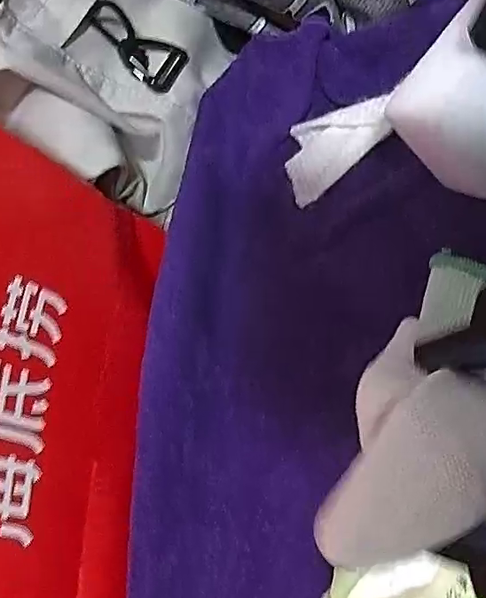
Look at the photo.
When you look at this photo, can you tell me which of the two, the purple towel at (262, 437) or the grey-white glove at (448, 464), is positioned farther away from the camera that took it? the purple towel
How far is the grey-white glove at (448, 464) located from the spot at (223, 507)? 130 millimetres
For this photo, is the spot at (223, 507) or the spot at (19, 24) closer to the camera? the spot at (223, 507)
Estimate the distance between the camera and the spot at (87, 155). 272 millimetres
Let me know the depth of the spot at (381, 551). 88 millimetres
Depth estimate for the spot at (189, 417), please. 221 millimetres
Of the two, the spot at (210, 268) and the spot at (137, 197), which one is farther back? the spot at (137, 197)
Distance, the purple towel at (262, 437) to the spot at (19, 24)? 241 millimetres
